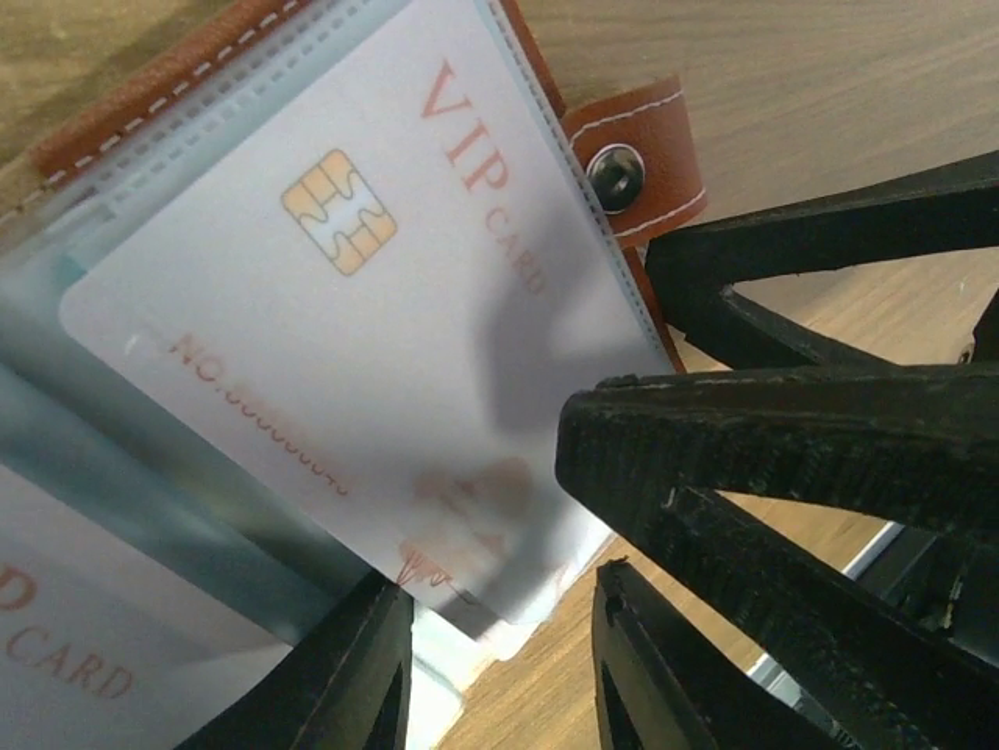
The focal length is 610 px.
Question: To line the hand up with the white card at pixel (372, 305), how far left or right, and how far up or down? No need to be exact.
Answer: Left: 2 centimeters, up: 5 centimeters

